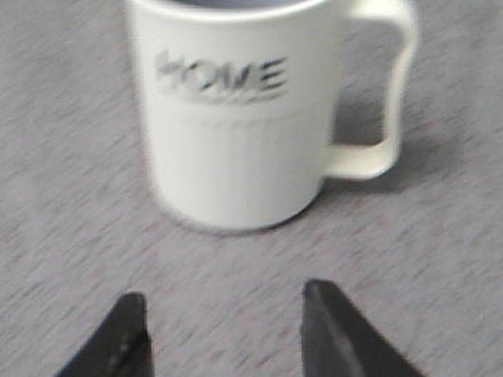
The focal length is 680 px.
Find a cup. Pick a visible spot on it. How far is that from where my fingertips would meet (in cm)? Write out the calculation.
Where the fingertips would meet: pixel (232, 337), depth: about 11.7 cm
Cup: pixel (241, 75), depth: about 23.1 cm
Forward = object depth - fingertip depth = 23.1 - 11.7 = 11.4 cm
Right of the fingertips: about 0.6 cm
Down from the fingertips: about -5.7 cm
Straight-line distance = sqrt(forward^2 + right^2 + down^2) = sqrt(11.4^2 + 0.6^2 + (-5.7)^2) = 12.8 cm
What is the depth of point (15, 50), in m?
0.408
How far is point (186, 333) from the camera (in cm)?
24.1
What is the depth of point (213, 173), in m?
0.261
